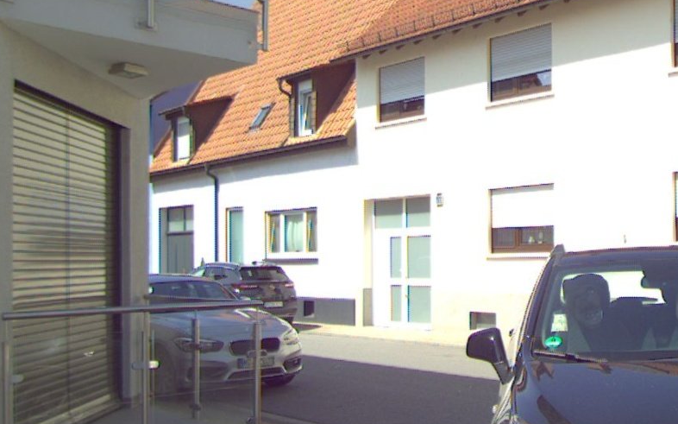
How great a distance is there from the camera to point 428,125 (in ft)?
61.5

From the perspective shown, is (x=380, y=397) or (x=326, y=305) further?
(x=326, y=305)

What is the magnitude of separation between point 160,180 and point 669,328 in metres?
25.9

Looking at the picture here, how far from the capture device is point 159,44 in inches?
228

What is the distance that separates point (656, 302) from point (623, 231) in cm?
931

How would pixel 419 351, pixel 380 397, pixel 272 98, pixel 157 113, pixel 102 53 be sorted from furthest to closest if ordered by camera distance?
1. pixel 157 113
2. pixel 272 98
3. pixel 419 351
4. pixel 380 397
5. pixel 102 53

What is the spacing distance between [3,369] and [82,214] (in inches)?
76.9

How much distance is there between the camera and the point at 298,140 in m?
22.4

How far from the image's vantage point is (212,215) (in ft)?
86.3

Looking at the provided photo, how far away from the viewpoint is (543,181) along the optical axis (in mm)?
16244

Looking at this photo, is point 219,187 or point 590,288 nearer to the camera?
point 590,288

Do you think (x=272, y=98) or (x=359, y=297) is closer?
(x=359, y=297)

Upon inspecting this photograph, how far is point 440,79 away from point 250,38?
1278 cm

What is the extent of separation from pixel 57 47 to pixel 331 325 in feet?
45.1

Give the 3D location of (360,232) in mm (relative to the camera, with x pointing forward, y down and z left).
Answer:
(20780, 489, -584)

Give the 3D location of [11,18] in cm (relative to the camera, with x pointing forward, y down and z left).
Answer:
(533, -108, 189)

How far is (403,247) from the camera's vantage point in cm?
1981

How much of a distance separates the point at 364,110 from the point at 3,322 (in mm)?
15497

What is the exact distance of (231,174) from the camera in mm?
25539

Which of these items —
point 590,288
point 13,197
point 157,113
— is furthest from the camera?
point 157,113

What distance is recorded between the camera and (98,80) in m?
6.88

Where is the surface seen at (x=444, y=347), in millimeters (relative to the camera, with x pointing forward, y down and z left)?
(14375, 2228, -1832)

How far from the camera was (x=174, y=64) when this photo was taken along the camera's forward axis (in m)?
6.38
